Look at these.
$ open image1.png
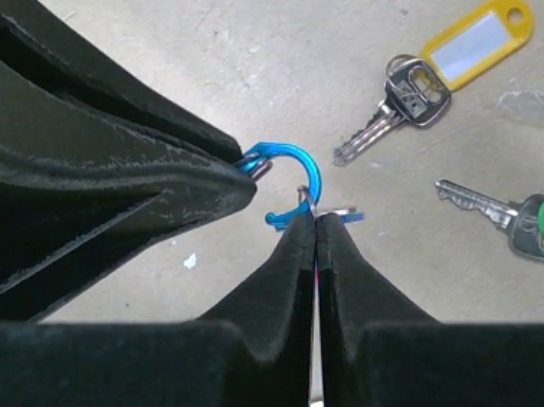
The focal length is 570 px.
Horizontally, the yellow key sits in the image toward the right.
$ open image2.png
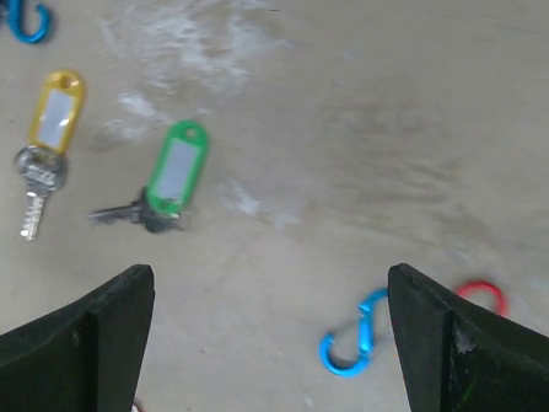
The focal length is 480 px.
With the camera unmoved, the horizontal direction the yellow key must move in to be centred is right.
